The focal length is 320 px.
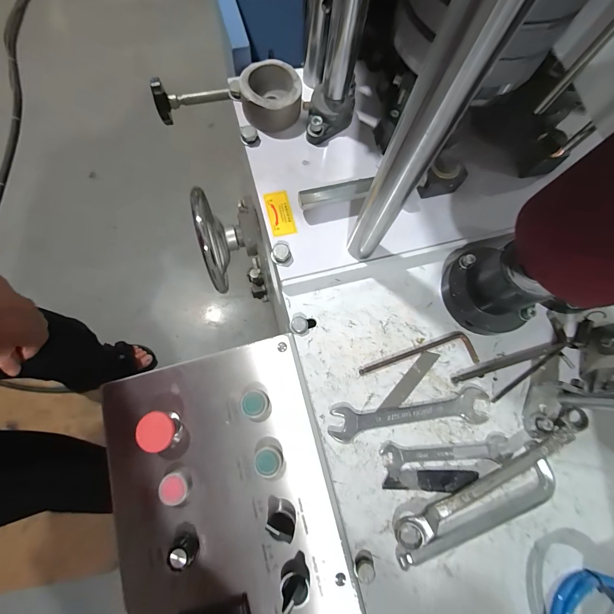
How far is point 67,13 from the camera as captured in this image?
135.2cm

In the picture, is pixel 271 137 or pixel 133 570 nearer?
pixel 133 570

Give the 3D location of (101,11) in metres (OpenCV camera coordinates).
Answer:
(-0.896, -1.289, 1.392)

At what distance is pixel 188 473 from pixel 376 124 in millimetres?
490

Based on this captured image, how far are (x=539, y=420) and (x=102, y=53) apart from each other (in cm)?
190.8

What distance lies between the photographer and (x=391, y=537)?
321mm

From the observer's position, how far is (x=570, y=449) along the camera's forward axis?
0.355 metres

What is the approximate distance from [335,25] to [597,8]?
0.226 meters

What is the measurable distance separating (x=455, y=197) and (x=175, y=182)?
1.176 metres

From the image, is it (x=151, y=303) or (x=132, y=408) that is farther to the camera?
(x=151, y=303)

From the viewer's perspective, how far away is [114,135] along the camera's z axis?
125.3 centimetres

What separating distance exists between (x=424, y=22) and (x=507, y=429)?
403 millimetres

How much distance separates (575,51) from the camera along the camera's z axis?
0.982ft

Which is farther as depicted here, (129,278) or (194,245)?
(194,245)

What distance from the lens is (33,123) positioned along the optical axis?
46.40 inches

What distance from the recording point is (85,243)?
3.662ft

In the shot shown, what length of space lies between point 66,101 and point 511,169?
155.7 centimetres

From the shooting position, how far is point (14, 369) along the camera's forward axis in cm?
45.0

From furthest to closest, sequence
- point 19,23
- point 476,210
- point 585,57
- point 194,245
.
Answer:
point 19,23
point 194,245
point 476,210
point 585,57

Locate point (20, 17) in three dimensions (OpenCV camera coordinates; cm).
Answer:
(-118.7, -119.6, 132.2)

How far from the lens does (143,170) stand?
4.157 feet

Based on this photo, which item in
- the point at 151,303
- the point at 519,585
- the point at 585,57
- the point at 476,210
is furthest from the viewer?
the point at 151,303

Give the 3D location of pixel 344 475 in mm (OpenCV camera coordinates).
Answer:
(39, 176, 333)
